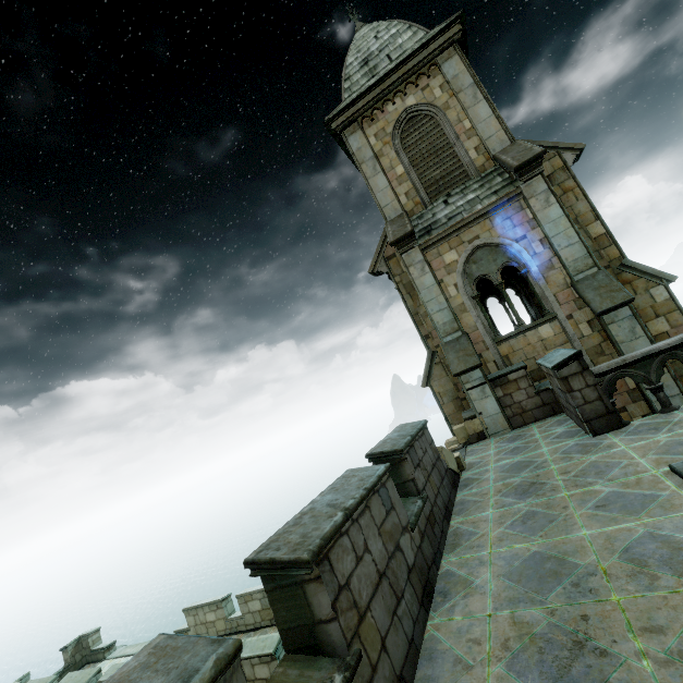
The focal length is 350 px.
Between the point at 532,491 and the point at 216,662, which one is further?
the point at 532,491

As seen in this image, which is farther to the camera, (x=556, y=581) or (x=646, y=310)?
(x=646, y=310)

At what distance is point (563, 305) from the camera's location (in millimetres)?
10332

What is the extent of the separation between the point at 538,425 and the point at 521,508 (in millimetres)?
4909

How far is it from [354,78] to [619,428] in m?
15.7

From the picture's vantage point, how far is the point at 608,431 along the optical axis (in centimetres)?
705

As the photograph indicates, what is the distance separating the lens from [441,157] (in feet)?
41.3

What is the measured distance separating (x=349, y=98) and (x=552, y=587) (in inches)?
647

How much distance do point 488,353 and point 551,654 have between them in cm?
900

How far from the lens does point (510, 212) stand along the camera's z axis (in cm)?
1092

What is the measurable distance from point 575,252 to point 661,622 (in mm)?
9871

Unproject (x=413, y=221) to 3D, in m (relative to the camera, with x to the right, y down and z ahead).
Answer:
(2.65, -4.39, 12.71)

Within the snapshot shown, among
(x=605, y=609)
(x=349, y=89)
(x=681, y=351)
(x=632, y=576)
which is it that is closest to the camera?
(x=605, y=609)

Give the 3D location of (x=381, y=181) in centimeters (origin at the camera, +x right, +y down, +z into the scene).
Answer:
(158, -619, 1342)

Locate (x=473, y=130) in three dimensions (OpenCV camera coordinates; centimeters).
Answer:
(462, -738, 1210)

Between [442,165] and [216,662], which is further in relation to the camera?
[442,165]

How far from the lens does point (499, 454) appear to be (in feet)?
28.6

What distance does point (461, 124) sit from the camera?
12262 mm

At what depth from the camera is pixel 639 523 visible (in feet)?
13.3

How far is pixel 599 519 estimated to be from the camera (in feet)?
14.6

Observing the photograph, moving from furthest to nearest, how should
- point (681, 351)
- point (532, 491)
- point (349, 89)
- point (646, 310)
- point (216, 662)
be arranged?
point (349, 89), point (646, 310), point (681, 351), point (532, 491), point (216, 662)

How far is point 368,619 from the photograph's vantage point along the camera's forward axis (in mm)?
3138

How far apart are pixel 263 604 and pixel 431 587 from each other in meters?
12.7
